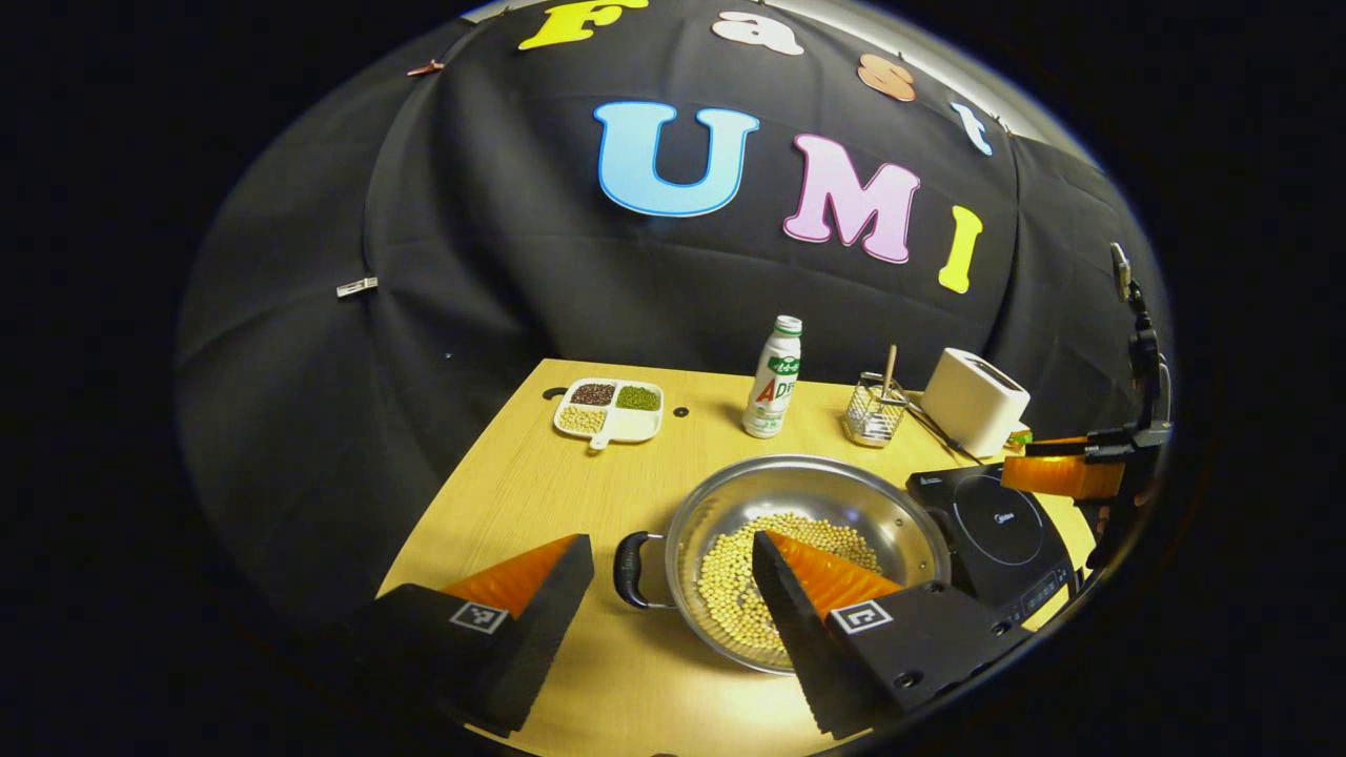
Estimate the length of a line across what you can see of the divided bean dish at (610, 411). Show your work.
Actual size ≈ 16.6 cm
Edge pixels: (554, 413), (663, 413)
Size in pixels = 663 - 554 = 109 px
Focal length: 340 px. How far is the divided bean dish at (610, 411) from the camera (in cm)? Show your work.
Distance = focal length · actual size / size in pixels = 340 · 16.6 / 109 = 51.8 cm
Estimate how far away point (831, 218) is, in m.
0.61
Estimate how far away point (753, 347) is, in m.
0.74
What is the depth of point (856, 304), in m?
0.71
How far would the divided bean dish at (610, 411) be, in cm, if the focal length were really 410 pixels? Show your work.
Distance = focal length · actual size / size in pixels = 410 · 16.6 / 109 = 62.4 cm
